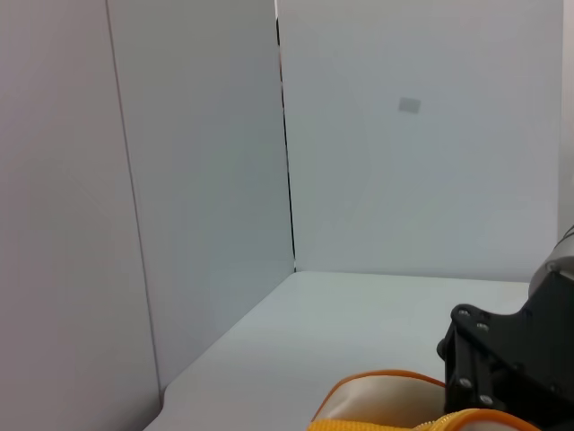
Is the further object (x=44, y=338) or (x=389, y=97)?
(x=389, y=97)

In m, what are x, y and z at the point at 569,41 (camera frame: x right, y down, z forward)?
(0.397, -0.243, 0.760)

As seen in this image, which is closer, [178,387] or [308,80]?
[178,387]

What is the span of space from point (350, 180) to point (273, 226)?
147 mm

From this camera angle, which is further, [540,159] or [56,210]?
[540,159]

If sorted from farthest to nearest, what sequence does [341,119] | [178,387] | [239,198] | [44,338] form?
[341,119], [239,198], [178,387], [44,338]

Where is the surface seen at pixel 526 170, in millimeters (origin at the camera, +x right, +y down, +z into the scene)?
(353, -69, 792)

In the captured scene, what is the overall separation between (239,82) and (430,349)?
0.424 m

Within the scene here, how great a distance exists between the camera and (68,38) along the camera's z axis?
0.458 m

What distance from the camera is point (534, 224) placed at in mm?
806

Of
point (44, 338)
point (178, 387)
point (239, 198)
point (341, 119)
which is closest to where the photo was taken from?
point (44, 338)

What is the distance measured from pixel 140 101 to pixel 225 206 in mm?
206

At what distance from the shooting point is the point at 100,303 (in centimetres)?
49.4

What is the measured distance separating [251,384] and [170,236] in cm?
18.1

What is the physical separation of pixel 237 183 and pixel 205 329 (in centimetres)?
20.0

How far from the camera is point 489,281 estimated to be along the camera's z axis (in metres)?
0.834

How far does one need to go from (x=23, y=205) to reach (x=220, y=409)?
0.884 ft

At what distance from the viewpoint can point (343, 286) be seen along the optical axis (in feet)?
2.800

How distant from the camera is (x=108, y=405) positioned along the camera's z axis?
1.659ft

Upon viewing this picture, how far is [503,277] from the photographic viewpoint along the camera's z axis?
0.834m

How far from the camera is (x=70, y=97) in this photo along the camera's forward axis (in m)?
0.460

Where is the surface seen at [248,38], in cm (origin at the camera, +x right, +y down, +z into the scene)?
(-4.5, -25.5, 77.7)

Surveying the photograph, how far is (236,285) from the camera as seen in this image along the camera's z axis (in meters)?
0.741
